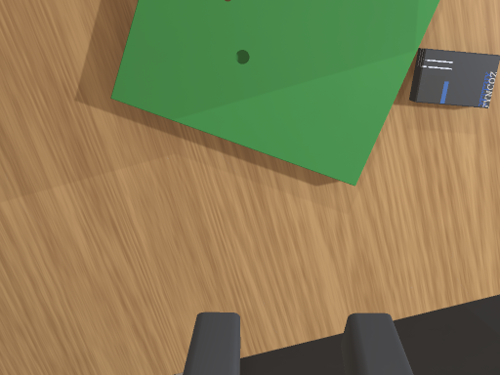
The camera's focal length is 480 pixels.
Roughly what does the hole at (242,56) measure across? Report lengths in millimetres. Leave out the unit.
9
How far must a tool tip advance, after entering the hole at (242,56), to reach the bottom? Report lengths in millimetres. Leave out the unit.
5
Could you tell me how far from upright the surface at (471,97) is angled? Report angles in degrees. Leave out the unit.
90
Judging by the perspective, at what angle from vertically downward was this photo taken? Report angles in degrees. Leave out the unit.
17
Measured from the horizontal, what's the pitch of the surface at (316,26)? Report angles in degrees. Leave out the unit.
0
